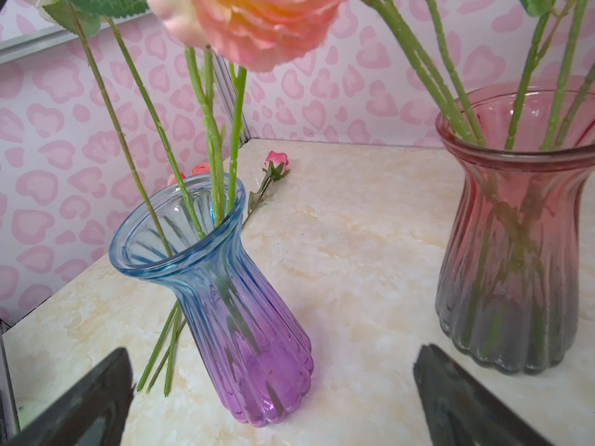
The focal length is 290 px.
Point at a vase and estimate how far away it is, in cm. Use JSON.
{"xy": [248, 333], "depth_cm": 23.1}
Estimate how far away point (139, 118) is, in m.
0.74
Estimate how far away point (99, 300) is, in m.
0.52
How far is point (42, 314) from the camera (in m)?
0.54
